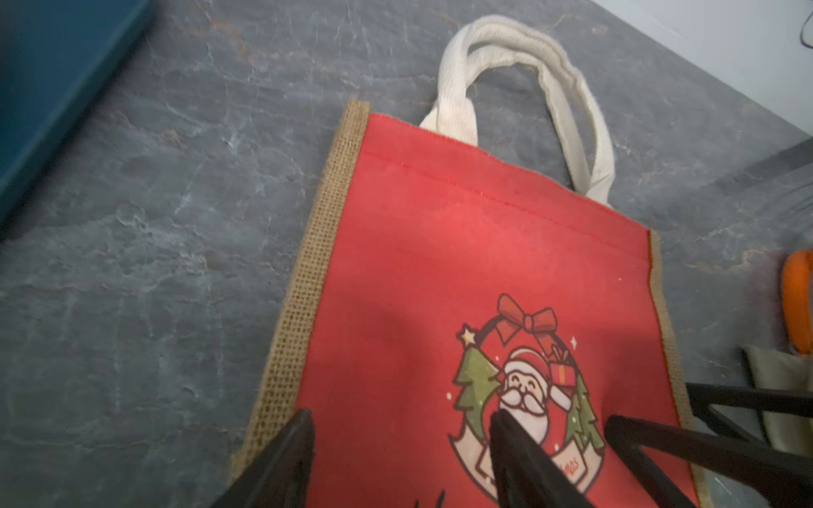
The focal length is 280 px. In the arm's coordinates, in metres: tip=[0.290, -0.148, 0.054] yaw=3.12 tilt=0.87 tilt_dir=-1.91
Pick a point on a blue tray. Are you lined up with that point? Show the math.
Blue tray: at (66, 43)
Spot straight below the gripper: (374, 403)
Offset right in the picture: about -0.157 m
Offset up in the picture: about 0.155 m
Picture right, in the arm's axes = (cos(yaw), sin(yaw)) = (cos(3.12), sin(3.12)) = (-1.000, 0.022)
Picture up, in the arm's axes = (-sin(yaw), cos(yaw)) = (-0.022, -1.000)
Move = offset right * picture right + offset up * picture up = -0.157 * (-1.000, 0.022) + 0.155 * (-0.022, -1.000) = (0.154, -0.158) m
Target = tip + move = (0.290, -0.148) + (0.154, -0.158) = (0.444, -0.306) m
Distance to move = sqrt(0.154^2 + (-0.158)^2) = 0.221 m
Lined up (within 0.02 m)? 0.221 >= 0.02, so no
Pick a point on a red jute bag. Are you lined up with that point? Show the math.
Red jute bag: at (484, 299)
Spot straight below the gripper: (374, 403)
Offset right in the picture: about 0.062 m
Offset up in the picture: about 0.048 m
Picture right, in the arm's axes = (cos(yaw), sin(yaw)) = (cos(3.12), sin(3.12)) = (-1.000, 0.022)
Picture up, in the arm's axes = (-sin(yaw), cos(yaw)) = (-0.022, -1.000)
Move = offset right * picture right + offset up * picture up = 0.062 * (-1.000, 0.022) + 0.048 * (-0.022, -1.000) = (-0.063, -0.047) m
Target = tip + move = (0.290, -0.148) + (-0.063, -0.047) = (0.227, -0.195) m
Distance to move = sqrt((-0.063)^2 + (-0.047)^2) = 0.079 m
Lined up (within 0.02 m)? 0.079 >= 0.02, so no
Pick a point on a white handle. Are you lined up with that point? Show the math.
White handle: at (515, 43)
Spot straight below the gripper: (374, 403)
Offset right in the picture: about 0.106 m
Offset up in the picture: about 0.247 m
Picture right, in the arm's axes = (cos(yaw), sin(yaw)) = (cos(3.12), sin(3.12)) = (-1.000, 0.022)
Picture up, in the arm's axes = (-sin(yaw), cos(yaw)) = (-0.022, -1.000)
Move = offset right * picture right + offset up * picture up = 0.106 * (-1.000, 0.022) + 0.247 * (-0.022, -1.000) = (-0.111, -0.245) m
Target = tip + move = (0.290, -0.148) + (-0.111, -0.245) = (0.179, -0.393) m
Distance to move = sqrt((-0.111)^2 + (-0.245)^2) = 0.269 m
Lined up (within 0.02 m)? 0.269 >= 0.02, so no
